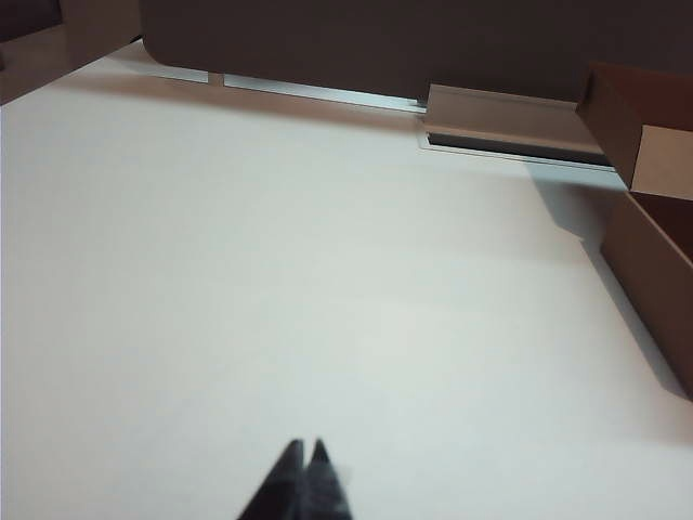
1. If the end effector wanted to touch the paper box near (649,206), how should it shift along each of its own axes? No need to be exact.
27 centimeters to the right, 9 centimeters down and 35 centimeters forward
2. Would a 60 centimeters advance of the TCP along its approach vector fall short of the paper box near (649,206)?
No
